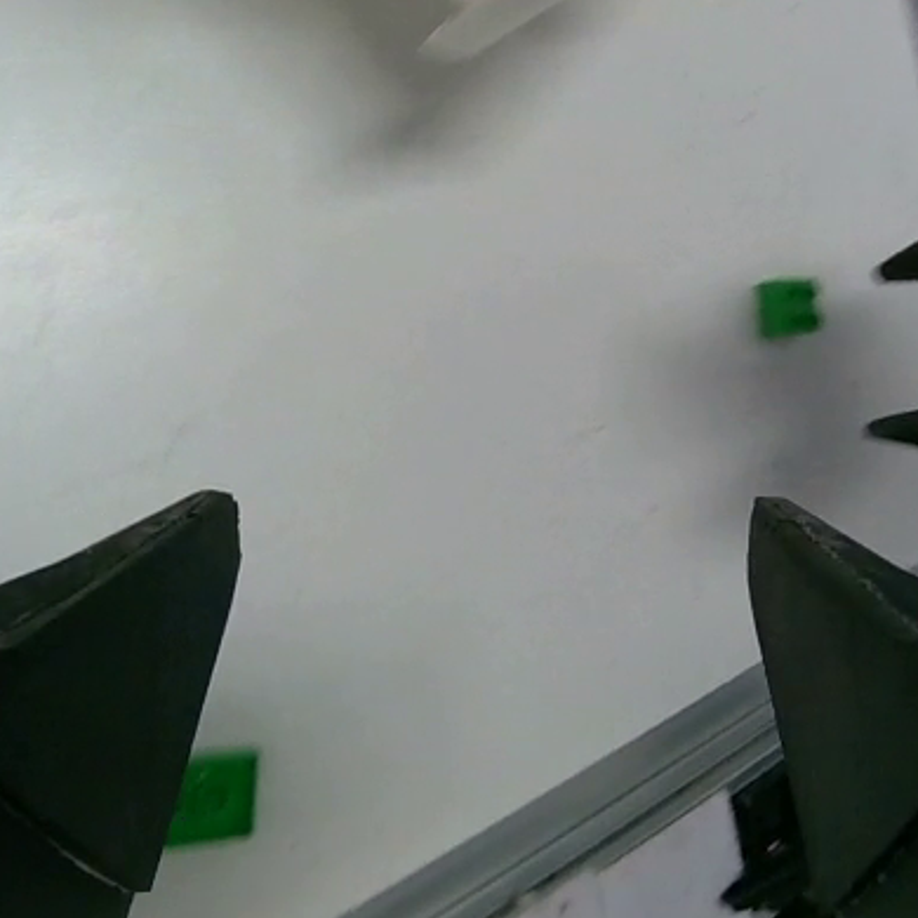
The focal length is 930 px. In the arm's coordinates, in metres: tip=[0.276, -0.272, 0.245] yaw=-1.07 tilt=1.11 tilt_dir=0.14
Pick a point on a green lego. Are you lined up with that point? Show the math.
Green lego: pixel (217, 801)
Where the gripper would land if lowered vertically: (141, 510)
Gap right in the image ≈ 0.030 m
Gap up in the image ≈ -0.106 m
Image right, in the arm's axes = (cos(yaw), sin(yaw)) = (cos(-1.07), sin(-1.07)) = (0.480, -0.877)
Image up, in the arm's axes = (-sin(yaw), cos(yaw)) = (0.877, 0.480)
Move = gap right × image right + gap up × image up = 0.030 × (0.480, -0.877) + (-0.106) × (0.877, 0.480) = (-0.079, -0.077) m
Goal = tip + move = (0.276, -0.272) + (-0.079, -0.077) = (0.197, -0.349) m
Length of the move = √((-0.079)² + (-0.077)²) = 0.110 m
Lined up (within 0.02 m)? 0.110 ≥ 0.02, so no
